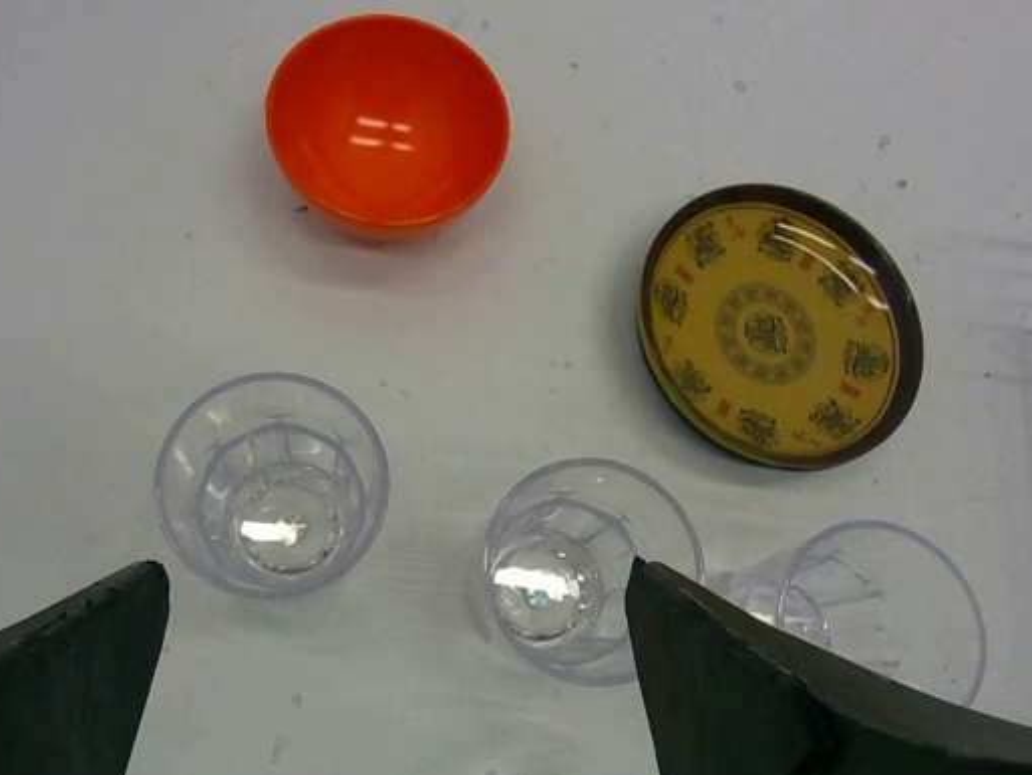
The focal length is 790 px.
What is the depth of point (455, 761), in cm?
34.6
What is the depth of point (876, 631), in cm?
38.0
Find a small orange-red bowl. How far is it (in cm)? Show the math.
Pixel: (387, 111)
Edges: (304, 40), (471, 206)
Size in pixels = √((471 − 304)² + (206 − 40)²) = 235 px
Actual size ≈ 11.1 cm
Distance = focal length × actual size ÷ size in pixels = 790 × 11.1 ÷ 235 = 37.3 cm
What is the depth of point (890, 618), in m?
0.382
